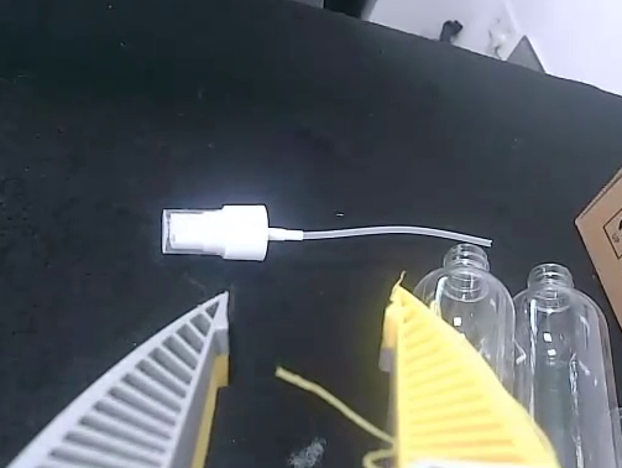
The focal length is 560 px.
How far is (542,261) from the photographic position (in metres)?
0.29

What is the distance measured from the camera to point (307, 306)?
232 millimetres

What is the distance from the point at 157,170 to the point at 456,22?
185.7 centimetres

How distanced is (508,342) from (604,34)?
129.6 cm

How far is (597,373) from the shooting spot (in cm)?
19.5

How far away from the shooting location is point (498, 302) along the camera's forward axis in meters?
0.21

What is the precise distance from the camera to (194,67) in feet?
1.03

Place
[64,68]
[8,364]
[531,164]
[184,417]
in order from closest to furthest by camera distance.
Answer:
[184,417]
[8,364]
[64,68]
[531,164]

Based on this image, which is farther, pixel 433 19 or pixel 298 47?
pixel 433 19

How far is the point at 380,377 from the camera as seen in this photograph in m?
0.22

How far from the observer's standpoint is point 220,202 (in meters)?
0.26

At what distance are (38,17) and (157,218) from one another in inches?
5.92

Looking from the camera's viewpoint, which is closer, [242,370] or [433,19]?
[242,370]

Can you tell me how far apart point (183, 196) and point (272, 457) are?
0.389 feet

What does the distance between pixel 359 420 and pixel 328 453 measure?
0.059 ft

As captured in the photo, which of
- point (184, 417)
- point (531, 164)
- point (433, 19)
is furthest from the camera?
point (433, 19)

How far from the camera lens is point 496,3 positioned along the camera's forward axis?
180.9 centimetres

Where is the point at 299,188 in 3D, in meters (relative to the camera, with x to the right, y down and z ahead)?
(-0.005, -0.022, 0.276)

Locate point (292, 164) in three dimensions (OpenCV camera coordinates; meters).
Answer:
(-0.009, -0.036, 0.286)

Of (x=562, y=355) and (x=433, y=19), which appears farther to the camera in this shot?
(x=433, y=19)

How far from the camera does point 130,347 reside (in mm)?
198

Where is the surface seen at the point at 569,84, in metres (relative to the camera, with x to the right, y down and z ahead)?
(0.200, -0.115, 0.441)

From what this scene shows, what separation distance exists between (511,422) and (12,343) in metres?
0.16
